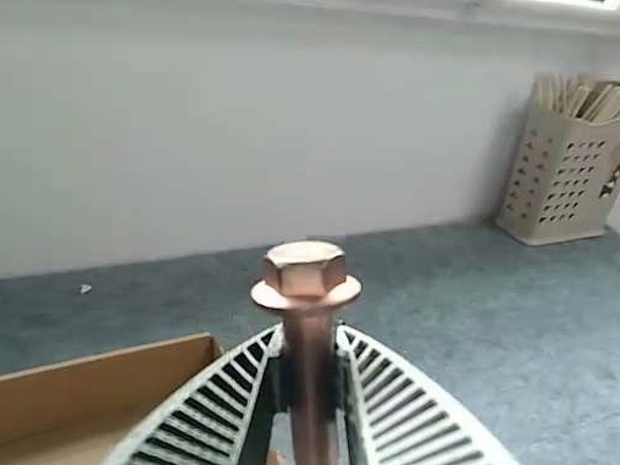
* **3D distance between pixel <0, 277> and the wall near <180, 122>:** 203 millimeters
* **d(pixel <349, 374>, pixel <305, 67>):** 431 millimeters
* **distance camera to the wall near <180, 122>:** 480 millimeters
* **pixel <305, 67> camera distance:** 502 millimeters
* **real distance pixel <602, 128> to pixel <131, 188>:** 506 millimeters
* **3D dist pixel <330, 369> to pixel <108, 134>:** 396 millimeters
* **measured depth of pixel <602, 128>:** 616 millimeters
* **pixel <349, 374> camera range:** 109 millimeters
